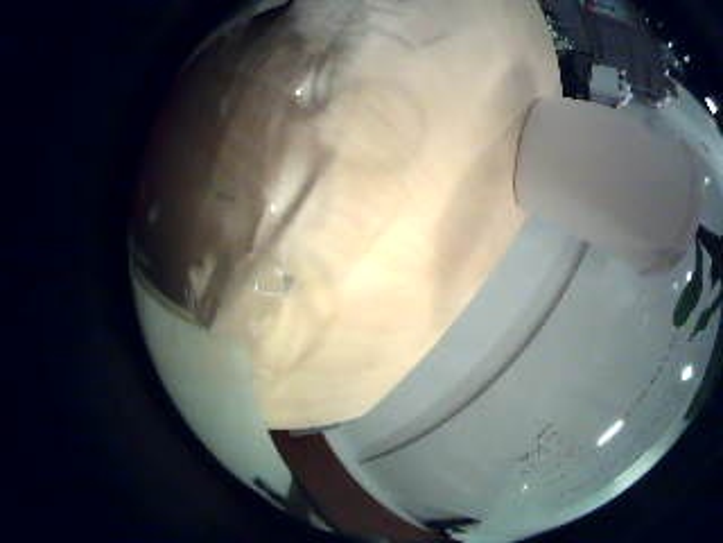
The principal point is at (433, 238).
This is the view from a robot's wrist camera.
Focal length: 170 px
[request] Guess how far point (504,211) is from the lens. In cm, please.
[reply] 20.6 cm.
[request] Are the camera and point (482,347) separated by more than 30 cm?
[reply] Yes.
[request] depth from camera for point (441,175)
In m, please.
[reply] 0.113 m.
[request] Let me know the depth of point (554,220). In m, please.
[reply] 0.180 m.
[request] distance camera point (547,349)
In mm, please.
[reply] 485 mm.
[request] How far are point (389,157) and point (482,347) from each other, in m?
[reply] 0.743 m.
